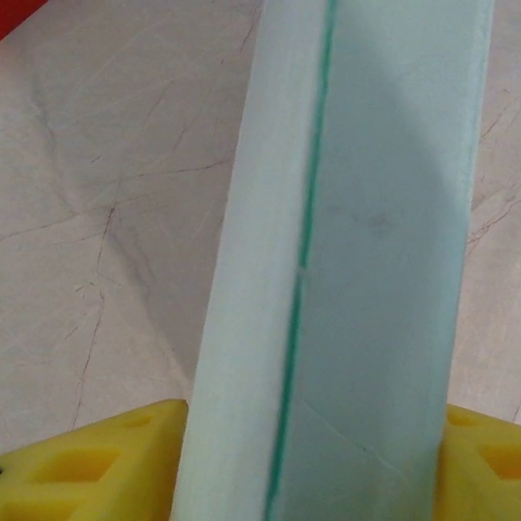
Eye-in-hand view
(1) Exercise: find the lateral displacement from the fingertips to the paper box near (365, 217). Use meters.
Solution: right: 0.011 meters
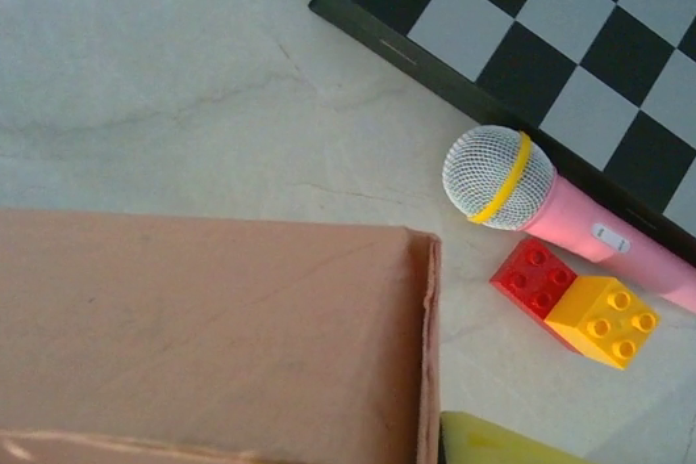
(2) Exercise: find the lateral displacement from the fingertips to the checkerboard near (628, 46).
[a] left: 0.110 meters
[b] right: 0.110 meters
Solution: b
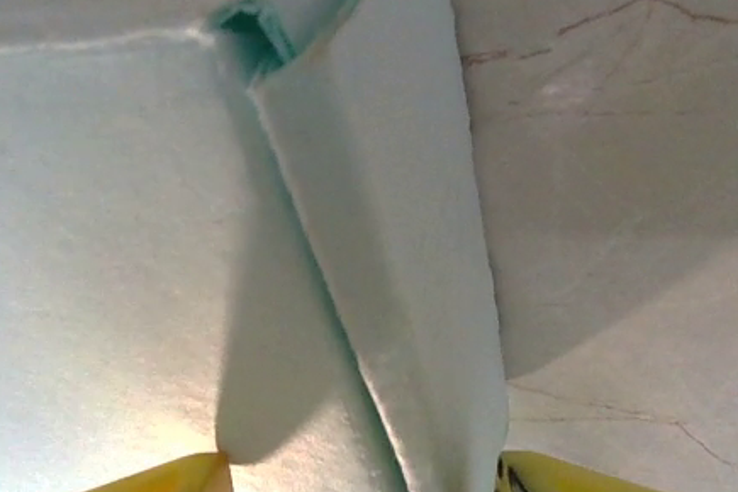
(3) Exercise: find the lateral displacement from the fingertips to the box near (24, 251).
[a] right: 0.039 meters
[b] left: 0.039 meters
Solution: b
